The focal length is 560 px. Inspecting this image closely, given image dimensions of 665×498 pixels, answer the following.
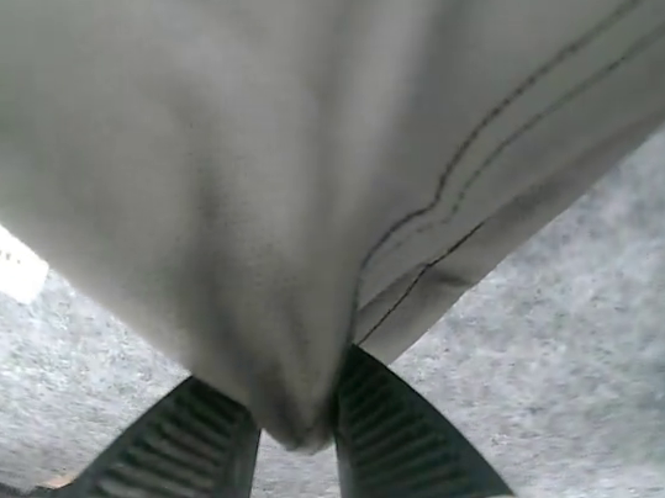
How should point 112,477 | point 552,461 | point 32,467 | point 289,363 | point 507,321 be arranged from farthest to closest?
point 32,467 > point 552,461 > point 507,321 > point 289,363 > point 112,477

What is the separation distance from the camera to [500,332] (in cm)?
15.4

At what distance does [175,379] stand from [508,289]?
11.0cm

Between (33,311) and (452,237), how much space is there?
128 mm

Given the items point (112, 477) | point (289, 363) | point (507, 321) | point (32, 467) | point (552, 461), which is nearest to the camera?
point (112, 477)

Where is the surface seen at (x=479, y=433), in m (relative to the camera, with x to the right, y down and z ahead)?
(0.047, 0.060, 0.183)

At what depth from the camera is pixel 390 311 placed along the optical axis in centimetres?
13.9

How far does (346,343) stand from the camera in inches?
4.79

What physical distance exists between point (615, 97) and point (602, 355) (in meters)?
0.079

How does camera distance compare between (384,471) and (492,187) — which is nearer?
(384,471)

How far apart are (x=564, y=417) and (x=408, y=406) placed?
0.308 ft

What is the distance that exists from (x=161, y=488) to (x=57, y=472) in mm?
184

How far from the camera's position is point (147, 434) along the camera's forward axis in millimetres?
92

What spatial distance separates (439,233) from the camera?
0.124m

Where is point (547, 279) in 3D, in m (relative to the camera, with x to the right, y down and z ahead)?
(0.053, 0.008, 0.141)

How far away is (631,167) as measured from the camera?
12.0cm

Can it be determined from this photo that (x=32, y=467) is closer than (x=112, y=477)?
No

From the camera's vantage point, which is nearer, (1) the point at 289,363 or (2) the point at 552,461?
(1) the point at 289,363

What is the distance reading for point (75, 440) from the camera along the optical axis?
0.215 m

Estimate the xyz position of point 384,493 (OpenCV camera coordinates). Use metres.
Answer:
(0.008, 0.036, 0.084)

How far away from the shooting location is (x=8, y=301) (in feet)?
0.553

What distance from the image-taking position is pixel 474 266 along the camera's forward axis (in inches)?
5.10

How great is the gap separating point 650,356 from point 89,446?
0.645 feet
